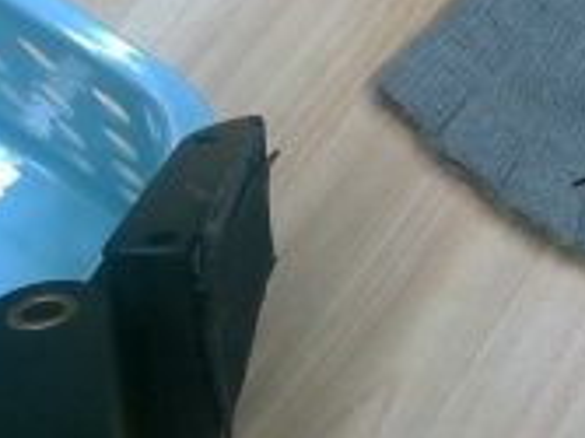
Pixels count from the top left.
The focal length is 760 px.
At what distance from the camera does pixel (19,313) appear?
Around 3.1 inches.

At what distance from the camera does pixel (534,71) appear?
Around 8.5 inches.

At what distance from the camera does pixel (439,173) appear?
Around 8.0 inches.

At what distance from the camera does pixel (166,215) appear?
Around 3.4 inches.

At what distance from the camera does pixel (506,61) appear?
Around 8.5 inches.

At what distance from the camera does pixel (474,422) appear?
Around 7.3 inches.

